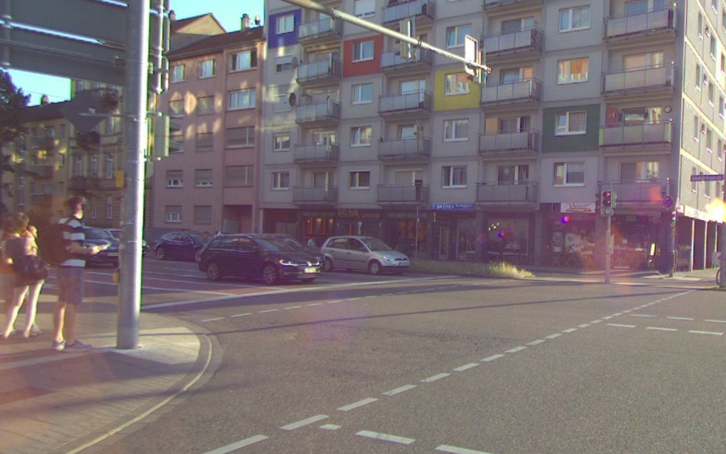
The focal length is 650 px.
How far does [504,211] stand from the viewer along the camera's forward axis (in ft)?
134

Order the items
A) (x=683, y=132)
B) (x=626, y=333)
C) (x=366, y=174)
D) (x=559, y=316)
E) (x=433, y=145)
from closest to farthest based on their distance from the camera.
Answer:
(x=626, y=333) → (x=559, y=316) → (x=683, y=132) → (x=433, y=145) → (x=366, y=174)

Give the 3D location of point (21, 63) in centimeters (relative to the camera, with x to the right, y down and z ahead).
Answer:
(-428, -199, 876)

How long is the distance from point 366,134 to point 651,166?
62.6 ft

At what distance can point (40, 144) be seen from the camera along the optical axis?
68.1 metres

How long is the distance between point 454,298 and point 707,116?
93.9ft

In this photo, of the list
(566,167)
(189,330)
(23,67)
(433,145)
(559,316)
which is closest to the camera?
(23,67)

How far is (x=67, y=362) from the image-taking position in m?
7.98

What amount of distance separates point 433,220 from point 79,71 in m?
33.0

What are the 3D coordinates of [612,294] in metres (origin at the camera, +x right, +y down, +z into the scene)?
(6.53, 1.70, 16.39)

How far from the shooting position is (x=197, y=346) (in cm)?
921

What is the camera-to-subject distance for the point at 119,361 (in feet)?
26.3

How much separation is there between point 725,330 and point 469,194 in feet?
96.2

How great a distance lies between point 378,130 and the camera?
43.6 meters

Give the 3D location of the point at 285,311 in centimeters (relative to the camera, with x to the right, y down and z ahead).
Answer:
(-152, 164, 1322)

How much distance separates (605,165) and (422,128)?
1272 centimetres

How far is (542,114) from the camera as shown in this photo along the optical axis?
3642 centimetres

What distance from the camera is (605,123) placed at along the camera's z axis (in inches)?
1347

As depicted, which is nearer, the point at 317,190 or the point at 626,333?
the point at 626,333

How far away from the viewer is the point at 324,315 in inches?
485

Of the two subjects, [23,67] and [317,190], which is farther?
[317,190]

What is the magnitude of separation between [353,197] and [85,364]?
37.1 metres

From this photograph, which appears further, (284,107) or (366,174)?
(284,107)
